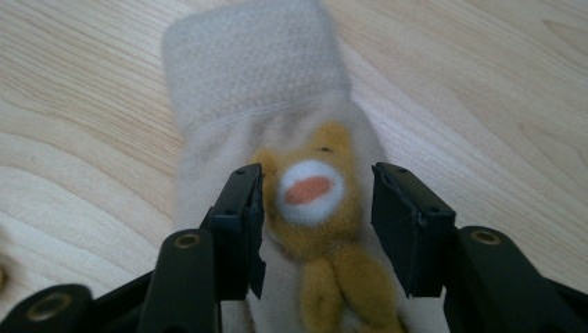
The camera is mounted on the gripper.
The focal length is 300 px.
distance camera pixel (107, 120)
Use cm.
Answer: 13.3 centimetres from the camera.
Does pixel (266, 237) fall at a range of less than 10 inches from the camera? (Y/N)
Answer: Y.
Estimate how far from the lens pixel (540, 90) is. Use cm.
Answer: Pixel (540, 90) sits about 14.2 centimetres away.
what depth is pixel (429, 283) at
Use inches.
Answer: 2.8 inches or so.
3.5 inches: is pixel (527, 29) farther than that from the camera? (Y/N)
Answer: Y.
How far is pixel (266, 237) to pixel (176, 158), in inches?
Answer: 2.3 inches
